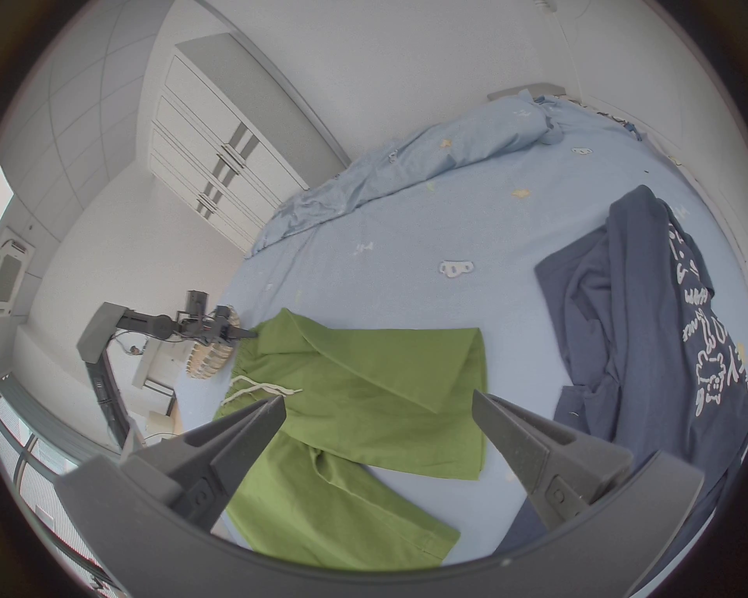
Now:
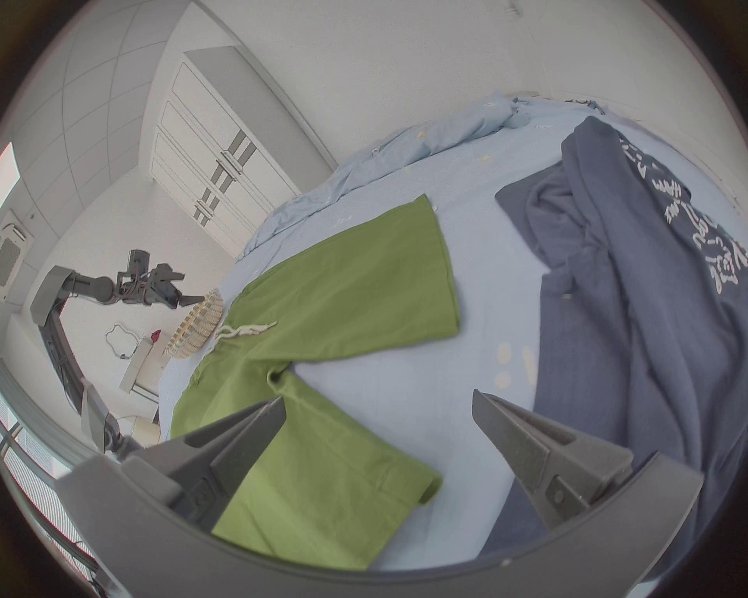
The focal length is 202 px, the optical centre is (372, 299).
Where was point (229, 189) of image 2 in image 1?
[232, 183]
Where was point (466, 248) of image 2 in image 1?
[501, 336]
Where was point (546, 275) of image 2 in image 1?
[566, 387]
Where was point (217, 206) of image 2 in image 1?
[221, 200]
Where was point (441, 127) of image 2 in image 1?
[468, 138]
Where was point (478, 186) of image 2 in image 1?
[516, 243]
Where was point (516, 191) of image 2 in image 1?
[557, 268]
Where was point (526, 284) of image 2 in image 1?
[547, 393]
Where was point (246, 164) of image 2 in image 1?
[248, 157]
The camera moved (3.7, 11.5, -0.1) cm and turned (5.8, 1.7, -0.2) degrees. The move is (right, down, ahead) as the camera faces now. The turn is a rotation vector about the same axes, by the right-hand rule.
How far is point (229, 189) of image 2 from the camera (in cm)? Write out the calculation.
In image 1: (232, 183)
Lens distortion: too large to triangulate
Estimated depth ≈ 135.4 cm
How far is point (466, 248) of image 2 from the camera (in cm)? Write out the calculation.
In image 1: (501, 336)
Lens distortion: too large to triangulate
Estimated depth ≈ 19.7 cm
